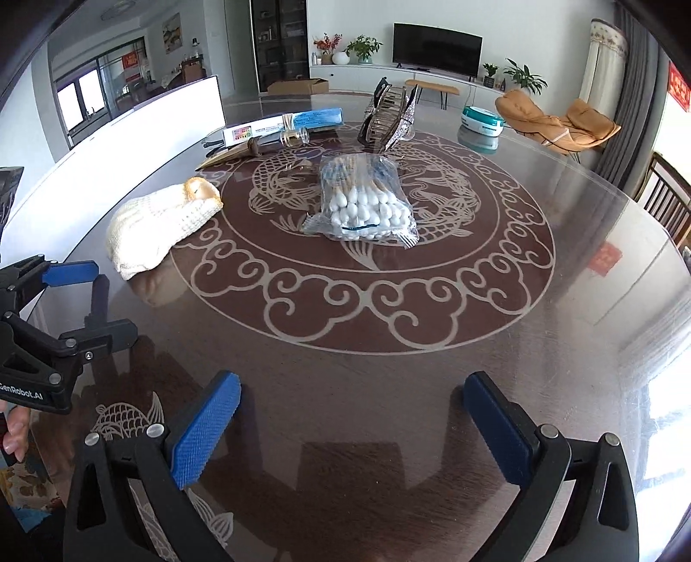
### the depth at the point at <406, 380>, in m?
0.117

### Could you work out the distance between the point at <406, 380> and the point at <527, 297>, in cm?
10.0

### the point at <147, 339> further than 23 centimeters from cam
No

